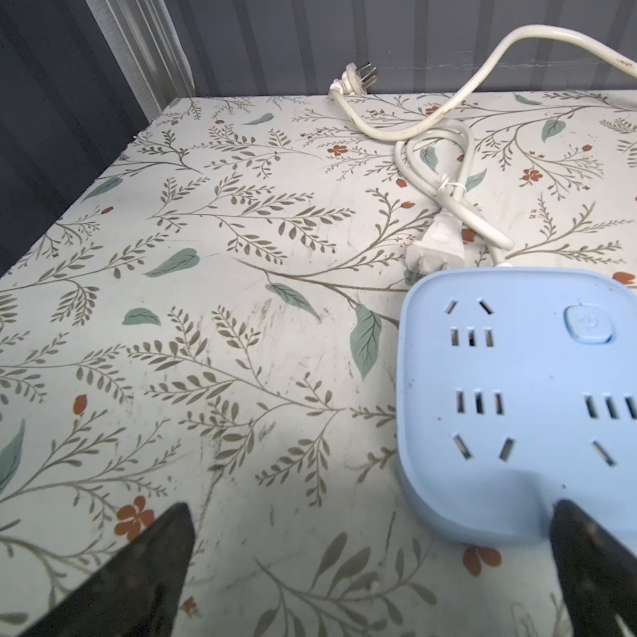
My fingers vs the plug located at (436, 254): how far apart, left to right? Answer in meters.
Right 0.037 m
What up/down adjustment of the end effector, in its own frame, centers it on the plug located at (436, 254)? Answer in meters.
Up 0.030 m
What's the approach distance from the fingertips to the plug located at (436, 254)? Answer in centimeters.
12.4 cm
